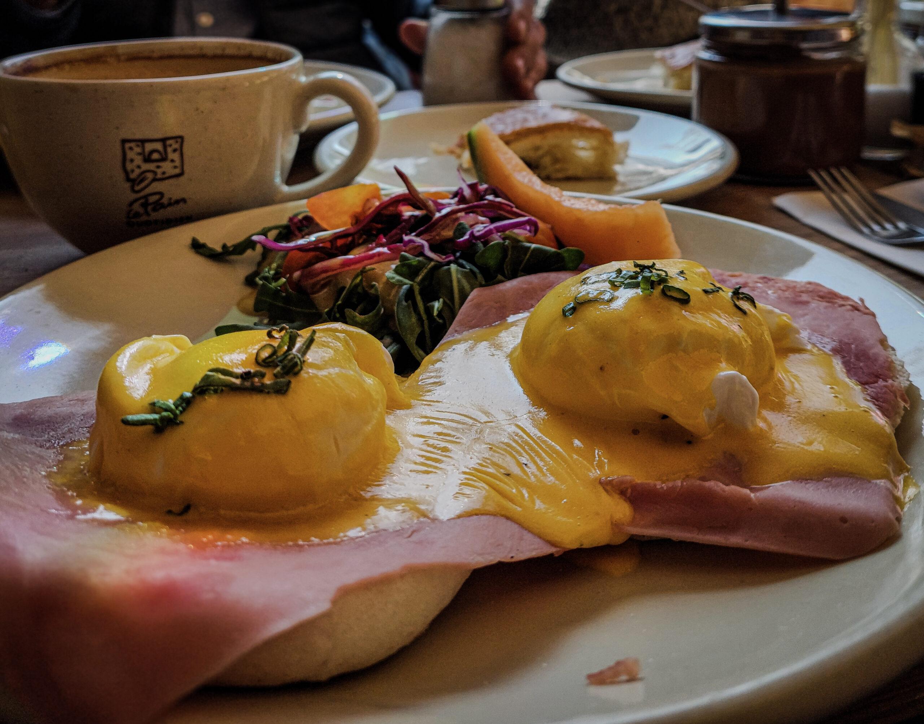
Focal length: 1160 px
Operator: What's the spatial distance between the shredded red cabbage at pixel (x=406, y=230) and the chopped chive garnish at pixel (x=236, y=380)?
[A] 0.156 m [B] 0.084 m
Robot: [A] 0.156 m
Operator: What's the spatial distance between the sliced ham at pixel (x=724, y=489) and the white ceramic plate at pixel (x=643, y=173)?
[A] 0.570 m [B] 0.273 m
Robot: [B] 0.273 m
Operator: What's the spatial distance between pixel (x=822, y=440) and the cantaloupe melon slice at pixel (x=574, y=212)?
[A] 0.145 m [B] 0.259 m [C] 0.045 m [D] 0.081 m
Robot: [A] 0.145 m
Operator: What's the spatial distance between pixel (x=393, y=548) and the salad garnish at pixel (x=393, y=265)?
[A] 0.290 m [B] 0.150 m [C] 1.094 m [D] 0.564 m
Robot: [B] 0.150 m
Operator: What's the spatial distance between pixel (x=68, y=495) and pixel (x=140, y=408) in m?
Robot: 0.026 m.
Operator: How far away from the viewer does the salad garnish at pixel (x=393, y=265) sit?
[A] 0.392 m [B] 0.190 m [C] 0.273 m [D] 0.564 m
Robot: [A] 0.392 m
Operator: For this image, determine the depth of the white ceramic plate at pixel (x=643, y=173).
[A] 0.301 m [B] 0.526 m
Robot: [B] 0.526 m
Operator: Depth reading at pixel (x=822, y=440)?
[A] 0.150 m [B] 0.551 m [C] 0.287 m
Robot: [C] 0.287 m
